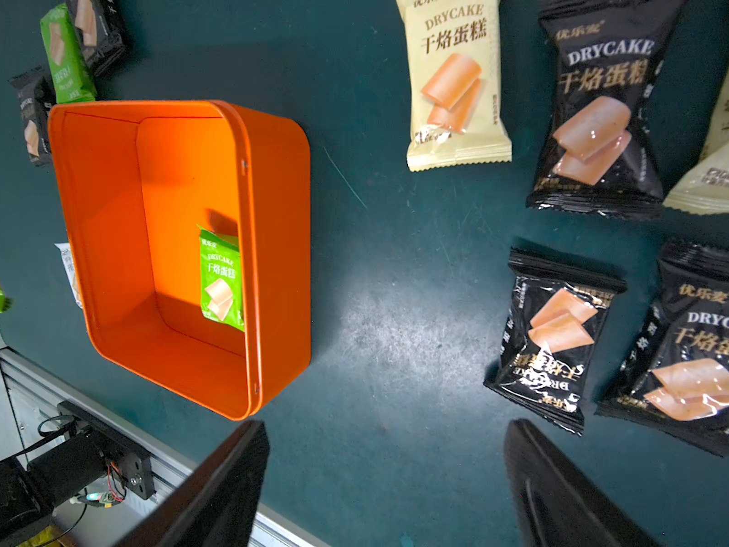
In this photo, of the spot at pixel 117,55 and the spot at pixel 562,481, the more distant one is the spot at pixel 117,55.
Of the spot at pixel 527,126 and the spot at pixel 457,280, the more distant from the viewpoint is the spot at pixel 457,280.
From the viewpoint of this photo, the spot at pixel 313,197 is 218 millimetres away.
In this image, the depth of the spot at pixel 513,142 is roughly 157 millimetres.
The spot at pixel 356,177 lies at roughly 200 millimetres from the camera.
The spot at pixel 562,481 and the spot at pixel 117,55 sit about 390 millimetres from each other.
